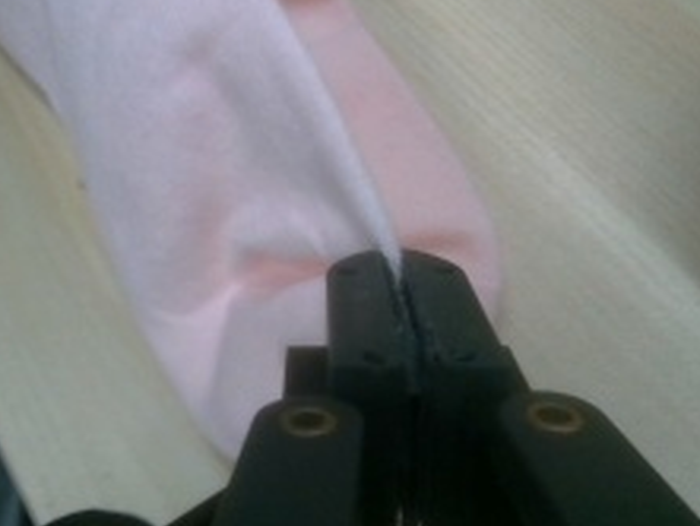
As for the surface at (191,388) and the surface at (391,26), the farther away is the surface at (391,26).
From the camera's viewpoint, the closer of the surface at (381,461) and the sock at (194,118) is the surface at (381,461).
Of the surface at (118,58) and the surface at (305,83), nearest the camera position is the surface at (305,83).
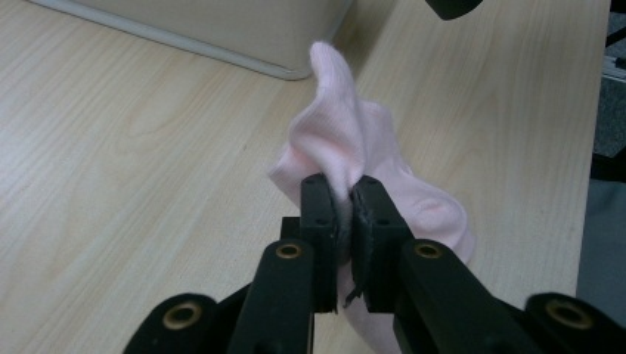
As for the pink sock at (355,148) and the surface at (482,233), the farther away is the surface at (482,233).
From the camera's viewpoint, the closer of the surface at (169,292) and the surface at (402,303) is the surface at (402,303).
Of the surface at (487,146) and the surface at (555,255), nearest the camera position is the surface at (555,255).
